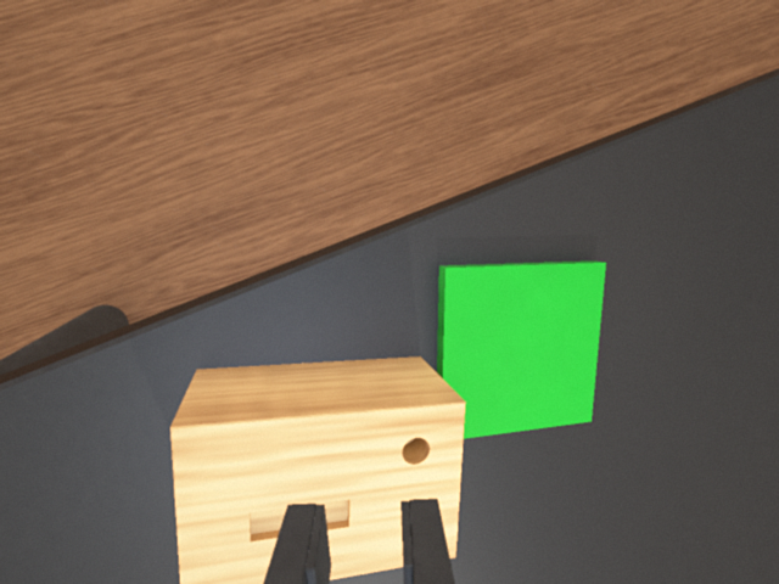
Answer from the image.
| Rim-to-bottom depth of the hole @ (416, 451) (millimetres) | 15 millimeters |
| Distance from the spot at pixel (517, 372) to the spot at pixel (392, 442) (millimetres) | 86 millimeters |
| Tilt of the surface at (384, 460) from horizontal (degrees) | 0 deg |
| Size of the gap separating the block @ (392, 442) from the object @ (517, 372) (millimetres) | 8 millimeters |
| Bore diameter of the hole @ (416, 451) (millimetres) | 10 millimeters |
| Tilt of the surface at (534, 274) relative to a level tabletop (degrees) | 0 deg |
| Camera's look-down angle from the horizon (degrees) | 72 deg |
